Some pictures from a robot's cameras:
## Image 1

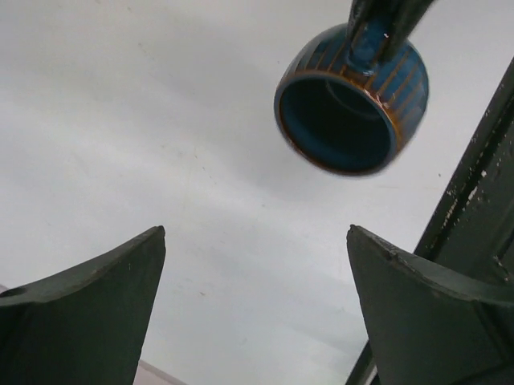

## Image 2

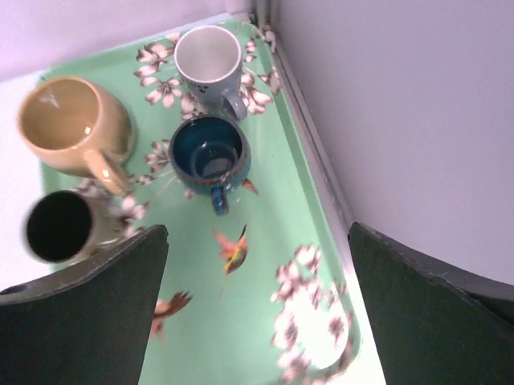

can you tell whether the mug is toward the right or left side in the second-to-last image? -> right
